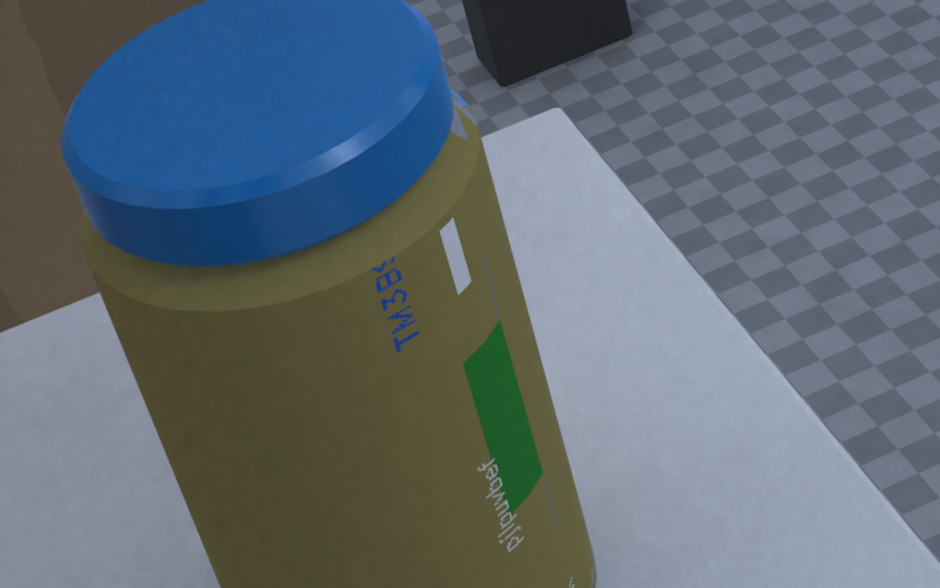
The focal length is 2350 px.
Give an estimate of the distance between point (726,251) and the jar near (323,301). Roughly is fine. Straight line: 169 cm.
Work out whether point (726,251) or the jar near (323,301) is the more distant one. Point (726,251), I'd say.
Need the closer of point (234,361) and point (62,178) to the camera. Point (234,361), it seems.
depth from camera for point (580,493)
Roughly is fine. 47 cm from the camera.
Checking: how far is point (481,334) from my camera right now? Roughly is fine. Maybe 39 cm.
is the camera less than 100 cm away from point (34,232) Yes
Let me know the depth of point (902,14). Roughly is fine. Maybe 227 cm.
